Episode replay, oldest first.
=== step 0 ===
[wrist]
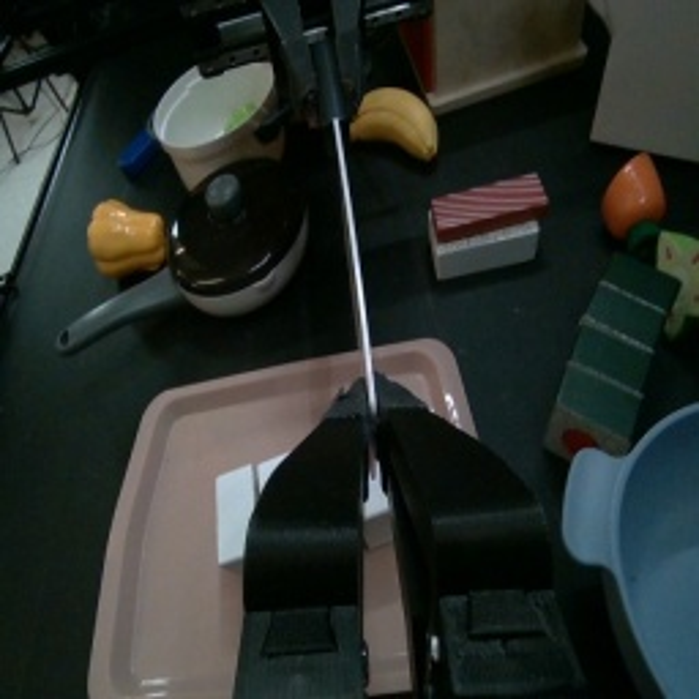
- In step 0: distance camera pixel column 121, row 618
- Roughly 23.4 cm from the viewpoint.
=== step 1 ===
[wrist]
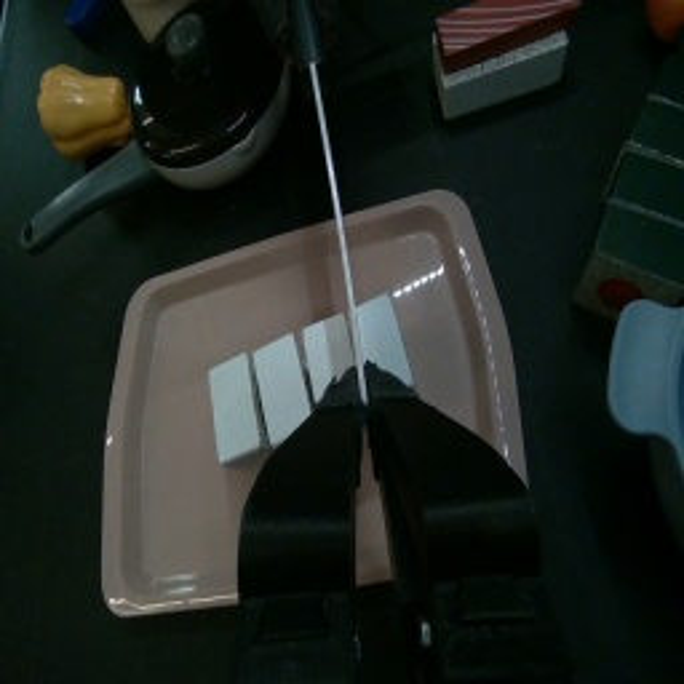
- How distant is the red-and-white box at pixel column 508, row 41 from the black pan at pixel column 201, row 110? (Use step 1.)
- Looks like 18.5 cm.
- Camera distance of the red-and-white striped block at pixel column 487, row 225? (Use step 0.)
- 29.4 cm or so.
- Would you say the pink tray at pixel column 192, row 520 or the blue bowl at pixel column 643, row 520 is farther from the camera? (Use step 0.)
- Probably the pink tray.
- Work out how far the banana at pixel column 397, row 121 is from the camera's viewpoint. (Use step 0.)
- 37.4 cm, roughly.
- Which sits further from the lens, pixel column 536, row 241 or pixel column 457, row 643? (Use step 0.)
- Pixel column 536, row 241, by depth.
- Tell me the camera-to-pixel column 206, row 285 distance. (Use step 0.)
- That's 30.8 cm.
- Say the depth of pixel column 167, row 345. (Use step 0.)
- Close to 33.8 cm.
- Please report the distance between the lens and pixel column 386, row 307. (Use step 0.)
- It's about 31.4 cm away.
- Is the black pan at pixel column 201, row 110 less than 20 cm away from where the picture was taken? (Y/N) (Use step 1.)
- N
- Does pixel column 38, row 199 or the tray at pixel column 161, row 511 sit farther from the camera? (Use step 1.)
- The more distant is pixel column 38, row 199.
